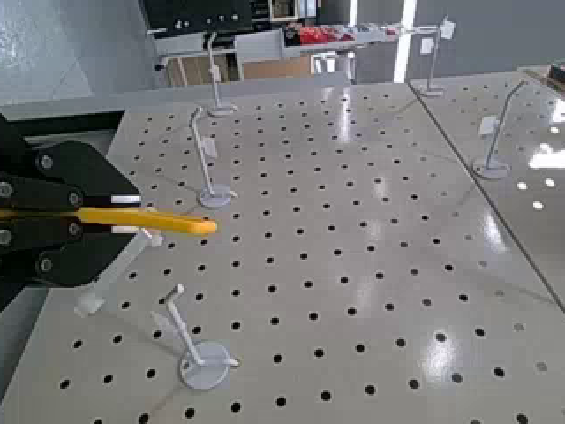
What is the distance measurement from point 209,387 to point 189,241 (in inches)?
5.33

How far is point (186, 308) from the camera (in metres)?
0.295

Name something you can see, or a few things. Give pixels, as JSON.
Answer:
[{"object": "yellow handle", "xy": [149, 221]}]

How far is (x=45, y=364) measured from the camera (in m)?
0.270

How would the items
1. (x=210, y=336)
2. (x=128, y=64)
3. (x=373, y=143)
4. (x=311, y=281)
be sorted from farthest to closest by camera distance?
(x=128, y=64), (x=373, y=143), (x=311, y=281), (x=210, y=336)

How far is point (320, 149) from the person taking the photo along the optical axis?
431mm

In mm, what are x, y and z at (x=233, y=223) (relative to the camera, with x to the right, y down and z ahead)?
(-45, 11, 357)

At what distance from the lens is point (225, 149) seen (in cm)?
44.4

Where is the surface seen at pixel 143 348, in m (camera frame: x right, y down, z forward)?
(-0.098, 0.098, 0.273)

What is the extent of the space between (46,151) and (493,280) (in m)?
0.305

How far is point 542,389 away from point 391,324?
3.92 inches

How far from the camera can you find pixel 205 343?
0.269 m

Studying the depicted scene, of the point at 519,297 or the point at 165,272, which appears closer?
the point at 519,297

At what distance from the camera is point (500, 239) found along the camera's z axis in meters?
0.321

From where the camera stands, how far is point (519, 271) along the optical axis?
297 mm

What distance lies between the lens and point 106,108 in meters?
0.548

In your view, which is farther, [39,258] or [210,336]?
[210,336]

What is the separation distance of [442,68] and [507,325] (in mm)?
3202
